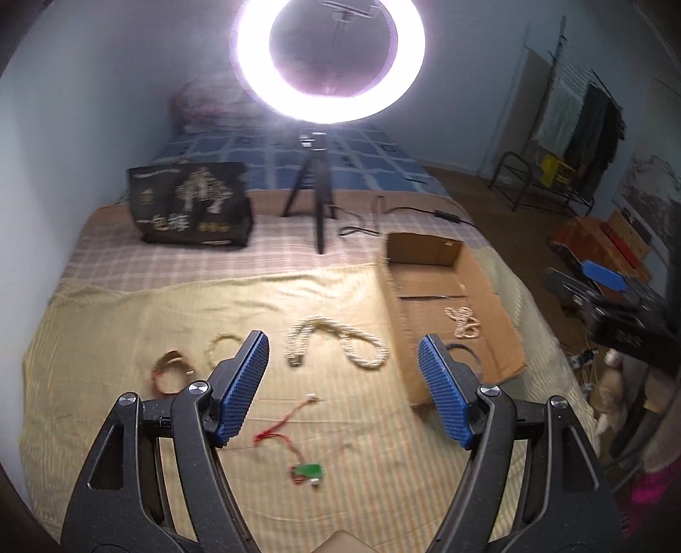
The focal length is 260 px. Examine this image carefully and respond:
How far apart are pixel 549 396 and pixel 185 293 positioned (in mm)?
612

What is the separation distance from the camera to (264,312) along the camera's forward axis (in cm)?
35.1

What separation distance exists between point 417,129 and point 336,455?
6.421 ft

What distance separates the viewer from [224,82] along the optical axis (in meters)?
0.785

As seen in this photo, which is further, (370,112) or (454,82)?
(454,82)

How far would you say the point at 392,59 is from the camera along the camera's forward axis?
0.289m

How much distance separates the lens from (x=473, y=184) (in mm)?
1842

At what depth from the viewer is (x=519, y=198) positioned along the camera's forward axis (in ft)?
5.082

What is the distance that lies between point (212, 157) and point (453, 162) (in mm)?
1859

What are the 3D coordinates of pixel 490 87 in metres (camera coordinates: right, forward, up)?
(1.154, 1.415, 1.391)

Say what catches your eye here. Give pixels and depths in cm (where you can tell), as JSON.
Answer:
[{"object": "black printed bag", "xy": [192, 204], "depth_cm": 37.5}, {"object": "green pendant", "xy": [309, 471], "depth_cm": 21.4}, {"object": "long cream bead necklace", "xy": [364, 334]}, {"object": "lit ring light", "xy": [328, 60]}, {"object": "open cardboard box", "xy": [487, 312], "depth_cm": 37.3}, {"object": "small bead bracelet", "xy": [221, 347]}]

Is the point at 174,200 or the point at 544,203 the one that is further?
the point at 544,203

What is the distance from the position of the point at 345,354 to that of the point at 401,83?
0.402 m

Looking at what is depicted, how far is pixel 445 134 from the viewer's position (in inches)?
67.54

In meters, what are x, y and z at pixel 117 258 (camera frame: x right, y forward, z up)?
(-0.419, 0.359, 0.019)

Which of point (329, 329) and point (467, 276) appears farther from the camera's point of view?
point (467, 276)

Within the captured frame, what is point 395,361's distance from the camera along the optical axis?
32.5cm

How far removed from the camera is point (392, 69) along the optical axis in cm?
30.2
